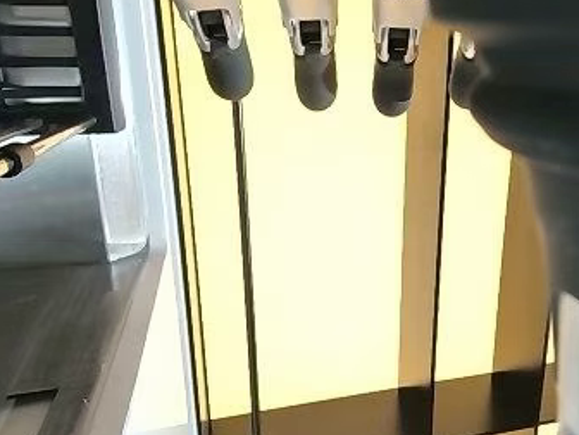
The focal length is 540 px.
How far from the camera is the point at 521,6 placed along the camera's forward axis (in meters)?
0.05

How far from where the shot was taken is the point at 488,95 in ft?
0.20

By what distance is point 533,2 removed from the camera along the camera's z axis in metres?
0.05

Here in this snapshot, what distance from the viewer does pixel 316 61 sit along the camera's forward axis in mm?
175

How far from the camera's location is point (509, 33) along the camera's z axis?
54 mm
